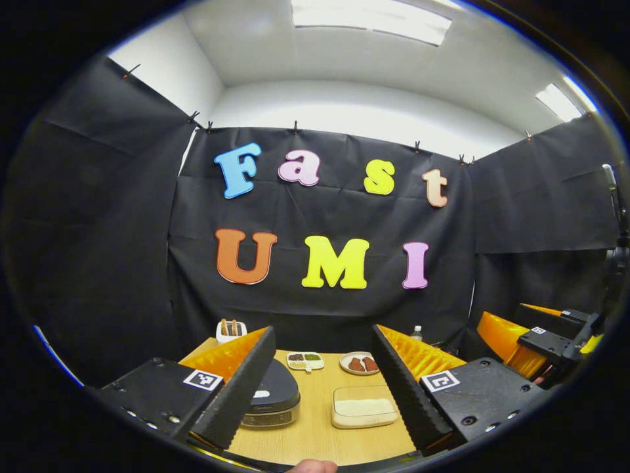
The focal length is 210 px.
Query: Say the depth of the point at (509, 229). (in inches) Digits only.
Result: 31.9
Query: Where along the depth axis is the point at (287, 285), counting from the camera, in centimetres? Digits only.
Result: 98.8
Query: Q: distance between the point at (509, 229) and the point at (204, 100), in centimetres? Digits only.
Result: 231.2
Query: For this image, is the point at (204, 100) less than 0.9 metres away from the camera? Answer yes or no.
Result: No.
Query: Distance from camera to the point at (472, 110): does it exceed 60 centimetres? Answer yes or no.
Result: Yes.
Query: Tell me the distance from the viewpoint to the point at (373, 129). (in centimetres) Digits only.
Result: 126.0
